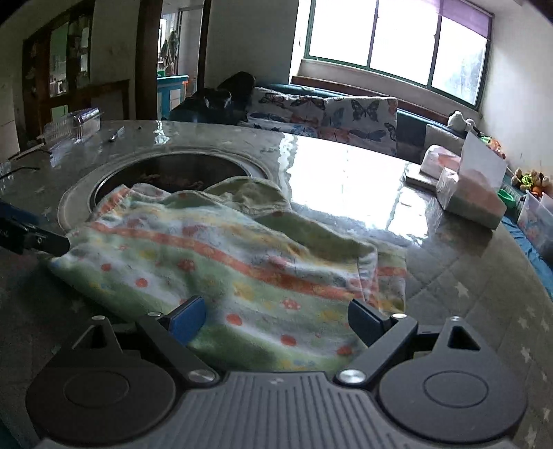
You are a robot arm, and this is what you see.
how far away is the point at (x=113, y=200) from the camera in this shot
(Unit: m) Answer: 0.246 m, roughly.
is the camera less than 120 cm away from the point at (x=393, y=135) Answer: no
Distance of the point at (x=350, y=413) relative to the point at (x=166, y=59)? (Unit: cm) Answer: Close to 448.6 cm.
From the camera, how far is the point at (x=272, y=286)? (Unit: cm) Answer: It's 18.2 cm away.
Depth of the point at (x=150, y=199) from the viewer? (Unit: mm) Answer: Approximately 272 mm.
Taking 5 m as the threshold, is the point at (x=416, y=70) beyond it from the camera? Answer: no
